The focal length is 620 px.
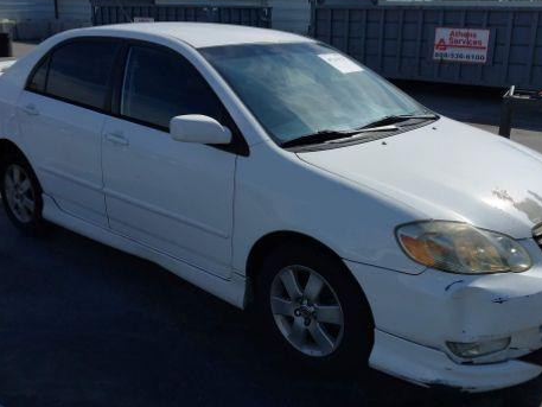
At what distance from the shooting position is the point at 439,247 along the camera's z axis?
8.47 feet

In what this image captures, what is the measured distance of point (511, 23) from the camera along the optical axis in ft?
43.0

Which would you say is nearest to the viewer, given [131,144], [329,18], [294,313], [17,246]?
[294,313]

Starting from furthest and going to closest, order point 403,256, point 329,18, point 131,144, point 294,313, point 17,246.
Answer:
point 329,18 > point 17,246 > point 131,144 > point 294,313 > point 403,256

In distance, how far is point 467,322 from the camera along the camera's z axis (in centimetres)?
253

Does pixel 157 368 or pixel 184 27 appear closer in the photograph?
pixel 157 368

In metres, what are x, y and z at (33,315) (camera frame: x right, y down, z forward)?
(-1.43, 0.67, 3.81)

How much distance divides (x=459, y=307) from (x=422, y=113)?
1.89 m

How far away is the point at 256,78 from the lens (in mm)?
3560

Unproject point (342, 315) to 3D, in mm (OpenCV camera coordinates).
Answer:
(336, 526, 2895)

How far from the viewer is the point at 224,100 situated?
3356mm

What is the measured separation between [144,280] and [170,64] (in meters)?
1.50

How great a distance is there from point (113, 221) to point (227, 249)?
109 centimetres

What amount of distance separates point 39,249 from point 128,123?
1.56 meters

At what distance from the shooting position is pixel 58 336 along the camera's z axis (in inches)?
140

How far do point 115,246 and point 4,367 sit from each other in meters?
1.09

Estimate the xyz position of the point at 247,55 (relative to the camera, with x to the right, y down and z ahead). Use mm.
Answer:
(-143, -904, 3761)

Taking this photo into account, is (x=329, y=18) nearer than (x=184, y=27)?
No

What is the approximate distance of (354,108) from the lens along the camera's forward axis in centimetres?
371

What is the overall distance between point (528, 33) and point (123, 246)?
38.2 ft

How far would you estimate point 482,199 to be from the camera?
281 cm

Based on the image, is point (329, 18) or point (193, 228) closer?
point (193, 228)

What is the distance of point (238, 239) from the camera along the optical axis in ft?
10.6
